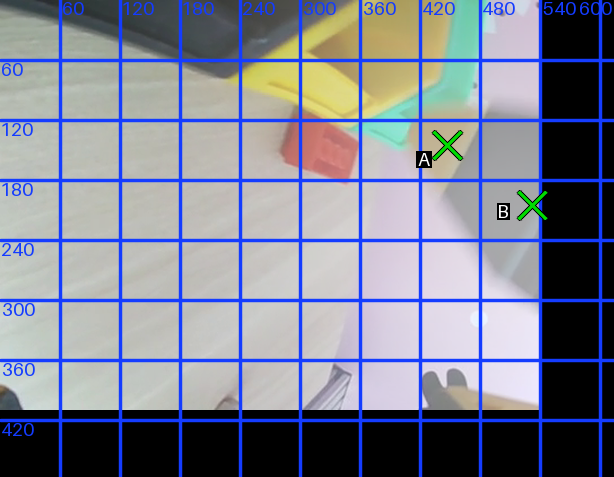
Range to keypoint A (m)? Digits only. 0.151
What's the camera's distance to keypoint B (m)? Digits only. 0.131
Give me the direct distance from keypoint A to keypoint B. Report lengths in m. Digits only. 0.036
